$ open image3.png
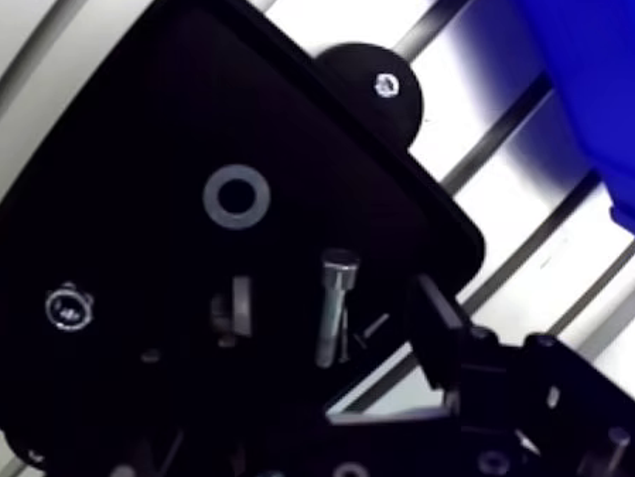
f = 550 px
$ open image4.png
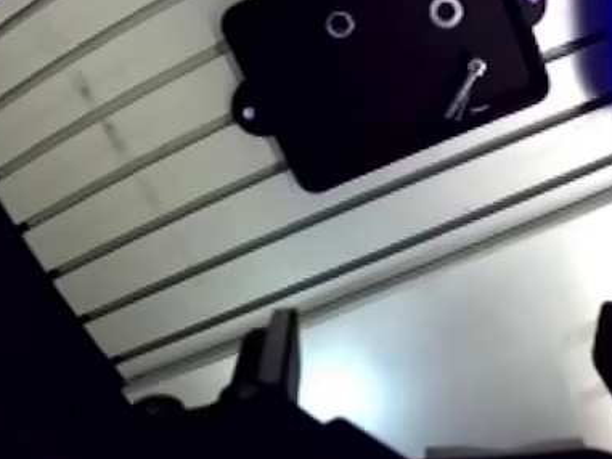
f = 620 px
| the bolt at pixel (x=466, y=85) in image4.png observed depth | 0.420 m |
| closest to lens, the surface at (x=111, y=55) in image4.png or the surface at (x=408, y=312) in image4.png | the surface at (x=111, y=55) in image4.png |
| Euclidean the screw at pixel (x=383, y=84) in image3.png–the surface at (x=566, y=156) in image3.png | 0.091 m |
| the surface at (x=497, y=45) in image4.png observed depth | 0.415 m |
